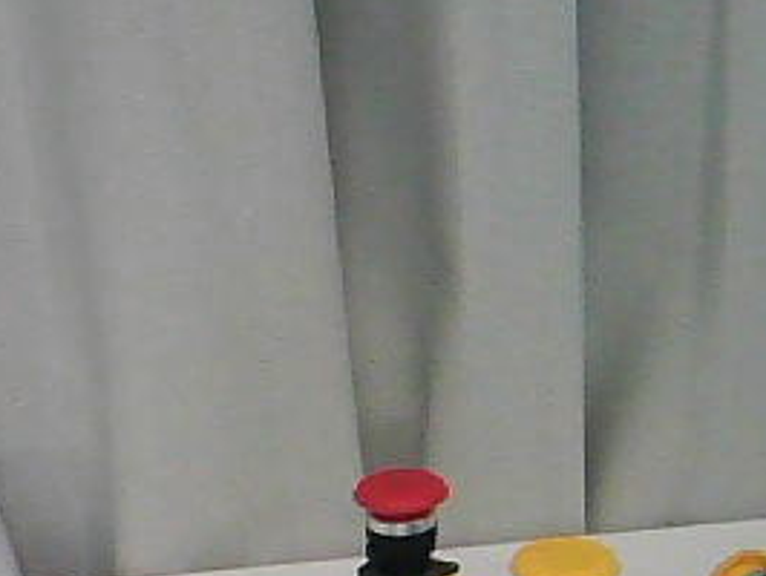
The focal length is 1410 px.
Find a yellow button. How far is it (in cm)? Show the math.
Location: (571, 565)
Edge pixels: (514, 567), (620, 567)
Apparent size = 620 - 514 = 106 px
True size: about 3.6 cm
Depth = focal length * true size / apparent size = 1410 * 3.6 / 106 = 47.9 cm
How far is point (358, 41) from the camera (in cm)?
59.5
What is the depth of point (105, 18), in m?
0.565
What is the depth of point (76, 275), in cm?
62.0
